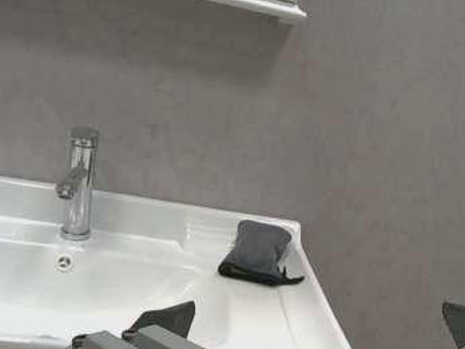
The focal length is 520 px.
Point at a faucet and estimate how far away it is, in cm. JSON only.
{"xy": [74, 189], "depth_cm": 81.6}
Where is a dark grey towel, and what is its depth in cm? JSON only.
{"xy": [254, 258], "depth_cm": 89.7}
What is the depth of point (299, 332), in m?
0.72
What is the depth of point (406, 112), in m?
1.05
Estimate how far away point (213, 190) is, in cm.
102.0
